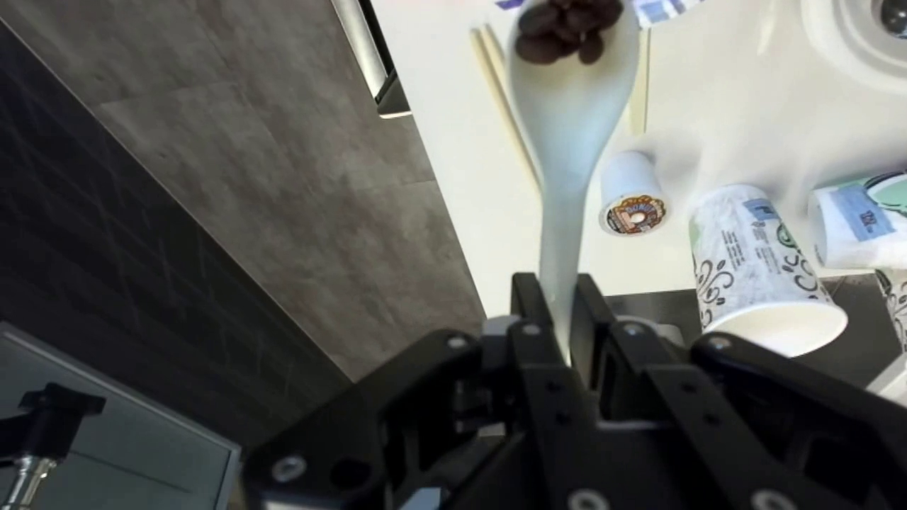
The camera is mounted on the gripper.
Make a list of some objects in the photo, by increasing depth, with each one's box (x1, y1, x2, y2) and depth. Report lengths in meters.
wooden chopstick: [471, 24, 541, 200]; 0.312 m
wooden chopstick: [629, 30, 651, 137]; 0.334 m
white patterned paper cup: [689, 184, 847, 357]; 0.338 m
coffee pod: [599, 152, 668, 236]; 0.348 m

